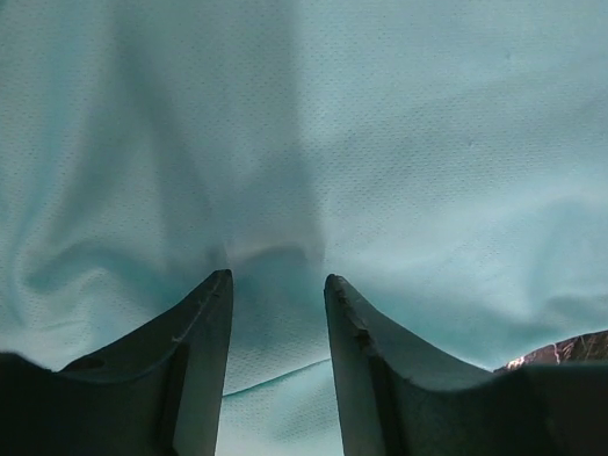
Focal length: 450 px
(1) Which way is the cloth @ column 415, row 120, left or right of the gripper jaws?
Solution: right
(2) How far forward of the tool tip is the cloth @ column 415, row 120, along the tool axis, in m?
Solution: 0.035
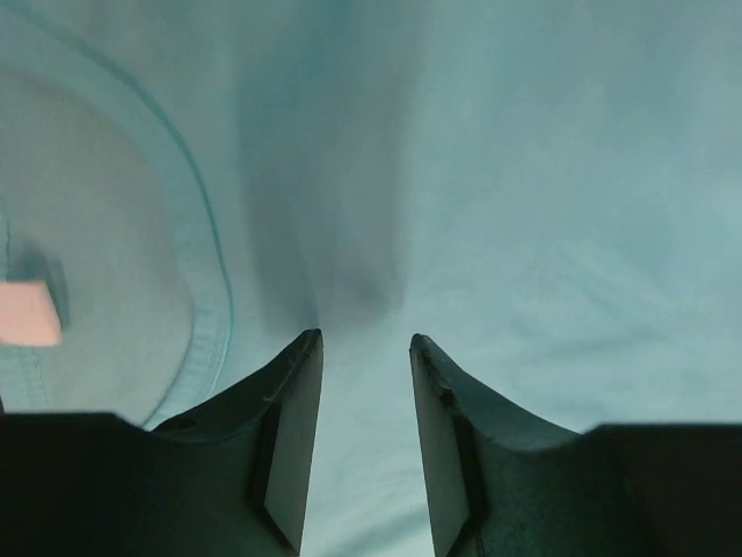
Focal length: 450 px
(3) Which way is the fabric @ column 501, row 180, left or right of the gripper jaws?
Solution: right
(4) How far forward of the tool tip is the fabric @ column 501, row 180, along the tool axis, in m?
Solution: 0.047
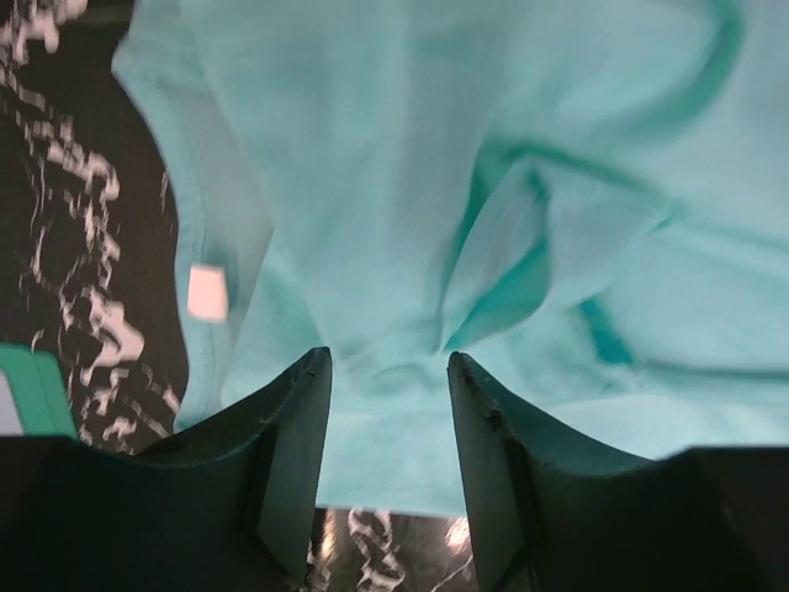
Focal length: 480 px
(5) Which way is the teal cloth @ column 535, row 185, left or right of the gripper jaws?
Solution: right
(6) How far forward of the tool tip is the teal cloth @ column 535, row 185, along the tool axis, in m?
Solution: 0.053
